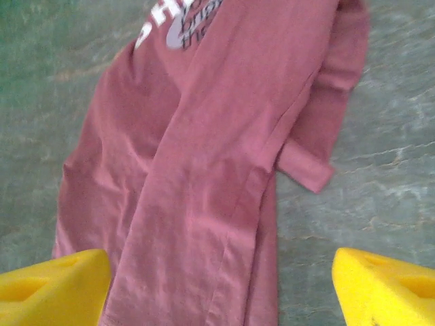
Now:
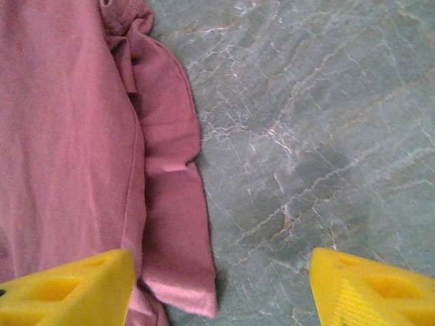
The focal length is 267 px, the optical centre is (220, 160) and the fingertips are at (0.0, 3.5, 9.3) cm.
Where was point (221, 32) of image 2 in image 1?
[409, 21]
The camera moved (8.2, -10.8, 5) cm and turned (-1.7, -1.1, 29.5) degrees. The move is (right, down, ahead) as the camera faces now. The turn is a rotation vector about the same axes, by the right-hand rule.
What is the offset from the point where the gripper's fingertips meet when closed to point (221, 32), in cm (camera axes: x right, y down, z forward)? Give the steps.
In image 1: (409, 21)
Lens distortion: small
Without the rotation = (409, 21) rotated by (1.7, 1.1, -29.5) degrees = (322, -70)
Disparity in y = -70 - 32 = -102 px
Pixels from centre = -70 - 160 = -230 px
Depth = (focal length · move down - pixels from centre · move ahead) / disparity = (267 · (-10.8) - (-230) · 5) / (-102) = (-2883.6 - (-1150)) / (-102) = -1733.6 / (-102) = 17.0 cm
Right of the camera ≈ 0.1 cm
Down from the camera ≈ -8.3 cm
Offset = (right, down, depth) - fingertips = (0.1, -8.3, 17.0) - (0.0, 3.5, 9.3) = (0.1, -11.8, 7.7) cm
Between the fingers? no
